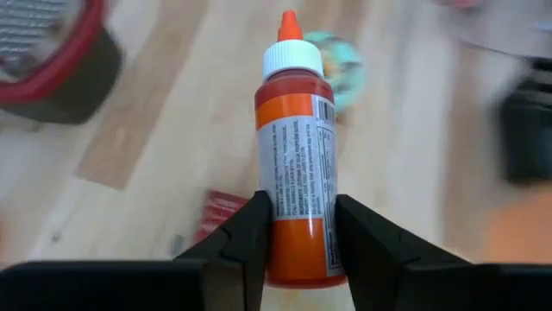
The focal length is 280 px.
How far is the spot at pixel (x=397, y=130) beyond the bottle at (x=294, y=164) as seen from the camera in metres? -> 0.169 m
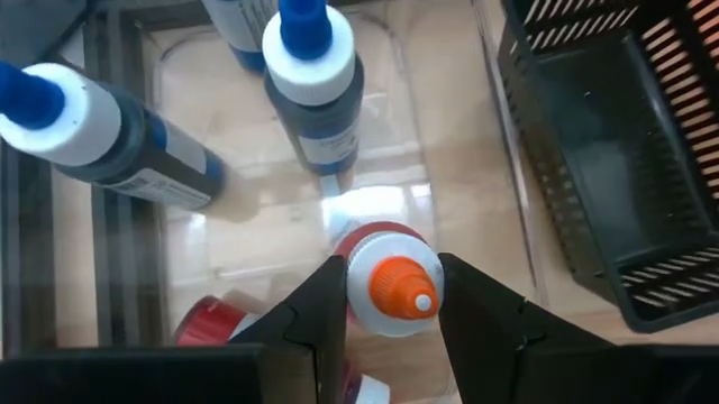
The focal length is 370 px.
How far is the spot at pixel (x=389, y=130) beyond the spot at pixel (x=23, y=82) as seen from the camera in metres? -> 0.113 m
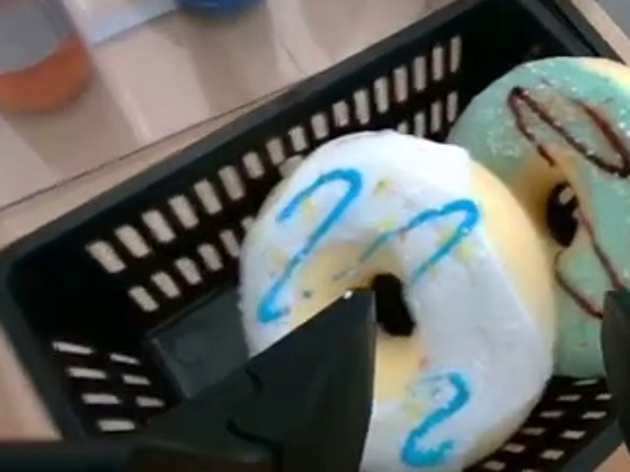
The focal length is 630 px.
How far is the spot at pixel (x=45, y=14) beyond the spot at pixel (x=357, y=61) as seen from the camera in metres? -> 0.031 m
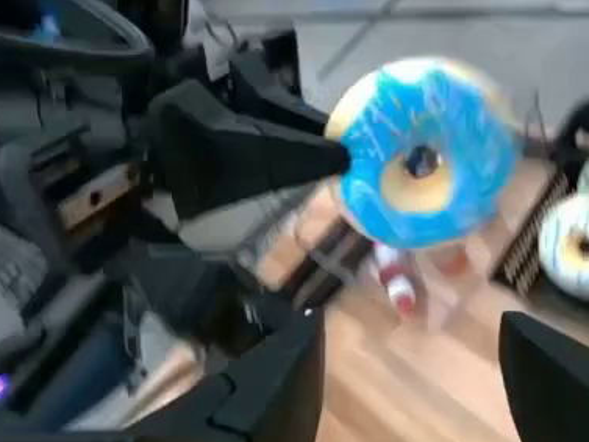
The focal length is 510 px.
How far is the small dark tray at (x=530, y=250) beyond the spot at pixel (x=203, y=427) as seen from the camera in metres? -> 0.372 m
